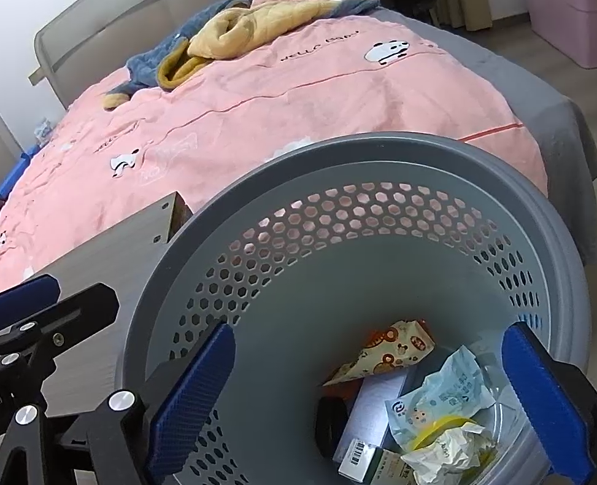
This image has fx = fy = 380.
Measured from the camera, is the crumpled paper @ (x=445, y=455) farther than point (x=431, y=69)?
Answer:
No
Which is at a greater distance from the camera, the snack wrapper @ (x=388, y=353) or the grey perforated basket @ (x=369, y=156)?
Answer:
The snack wrapper
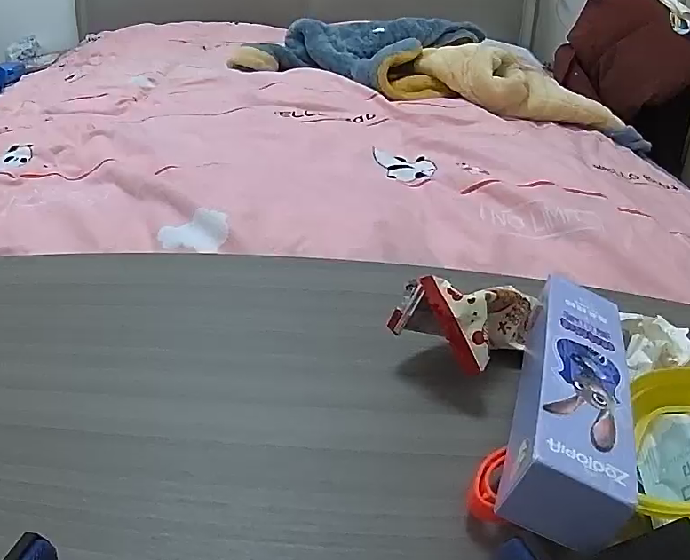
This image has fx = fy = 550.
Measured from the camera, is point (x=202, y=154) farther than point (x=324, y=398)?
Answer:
Yes
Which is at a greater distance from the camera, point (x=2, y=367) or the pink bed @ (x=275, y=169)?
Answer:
The pink bed @ (x=275, y=169)
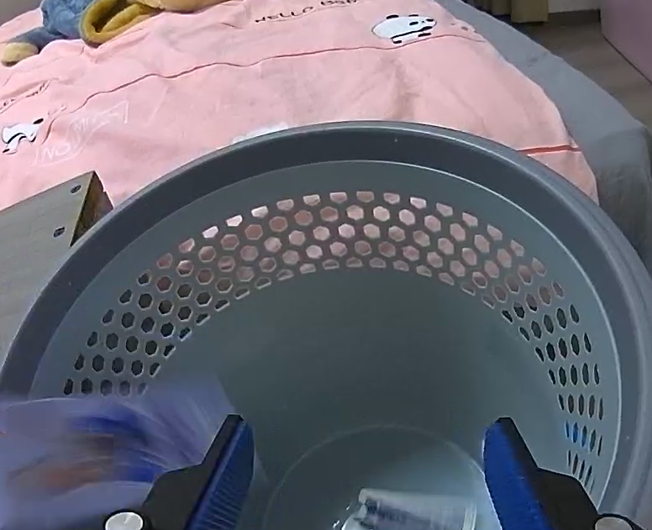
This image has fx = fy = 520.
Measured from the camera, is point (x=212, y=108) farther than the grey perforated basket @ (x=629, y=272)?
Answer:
Yes
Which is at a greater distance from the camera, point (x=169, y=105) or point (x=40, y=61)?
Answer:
Point (x=40, y=61)
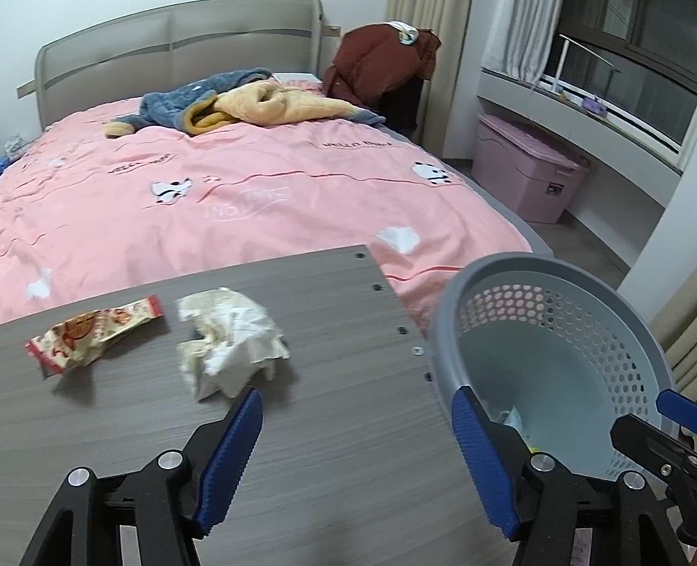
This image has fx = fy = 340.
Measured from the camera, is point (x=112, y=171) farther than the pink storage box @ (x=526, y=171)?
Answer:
No
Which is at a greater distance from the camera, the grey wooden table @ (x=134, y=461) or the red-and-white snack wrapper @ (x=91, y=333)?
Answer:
The red-and-white snack wrapper
